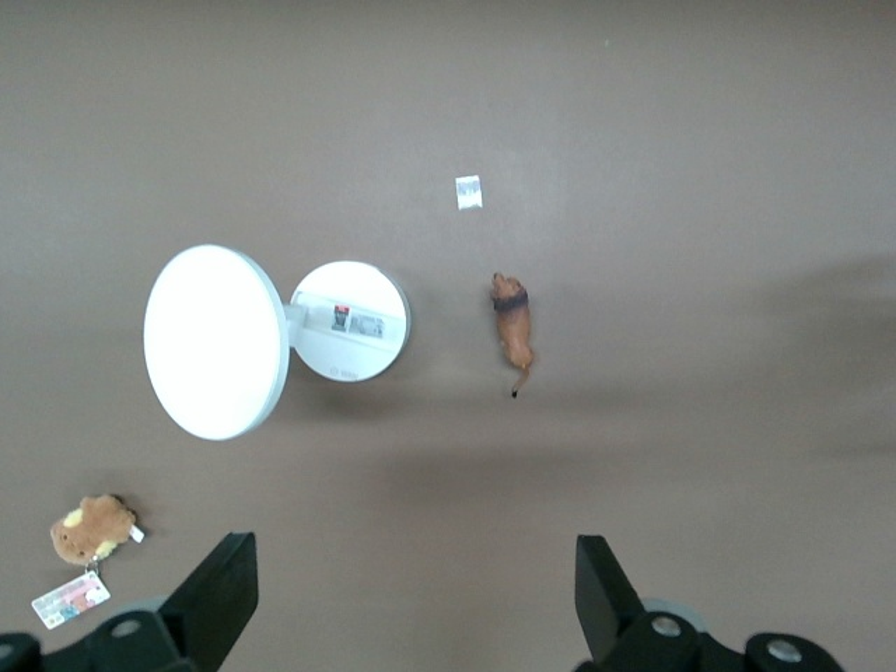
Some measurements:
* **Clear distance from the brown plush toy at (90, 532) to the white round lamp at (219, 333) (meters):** 0.25
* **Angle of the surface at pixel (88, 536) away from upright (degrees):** 77
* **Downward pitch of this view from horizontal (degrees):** 83
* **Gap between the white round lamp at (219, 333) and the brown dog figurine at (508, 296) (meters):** 0.08
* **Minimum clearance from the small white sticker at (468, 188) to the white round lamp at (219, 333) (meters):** 0.10
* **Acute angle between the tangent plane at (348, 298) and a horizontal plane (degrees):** 9
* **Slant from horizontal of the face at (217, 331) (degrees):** 21
